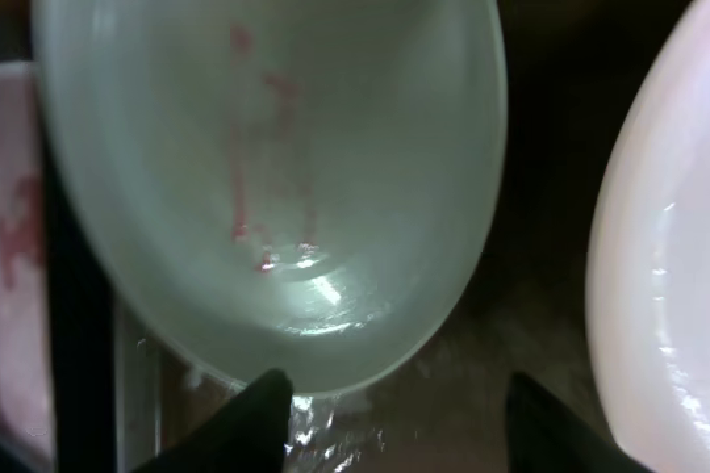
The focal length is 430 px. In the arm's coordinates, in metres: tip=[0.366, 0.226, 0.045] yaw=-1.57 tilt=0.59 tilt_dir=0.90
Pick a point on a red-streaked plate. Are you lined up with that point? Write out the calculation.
Red-streaked plate: at (268, 157)
Going straight down, the gripper lands at: (467, 330)
Gap right in the image ≈ -0.084 m
Gap up in the image ≈ 0.061 m
Image right, in the arm's axes = (cos(yaw), sin(yaw)) = (cos(-1.57), sin(-1.57)) = (0.001, -1.000)
Image up, in the arm's axes = (-sin(yaw), cos(yaw)) = (1.000, 0.001)
Move = gap right × image right + gap up × image up = -0.084 × (0.001, -1.000) + 0.061 × (1.000, 0.001) = (0.061, 0.084) m
New position = tip + move = (0.366, 0.226) + (0.061, 0.084) = (0.427, 0.310) m
Distance to move = √(0.061² + 0.084²) = 0.104 m
Lined up (within 0.02 m)? 0.104 ≥ 0.02, so no
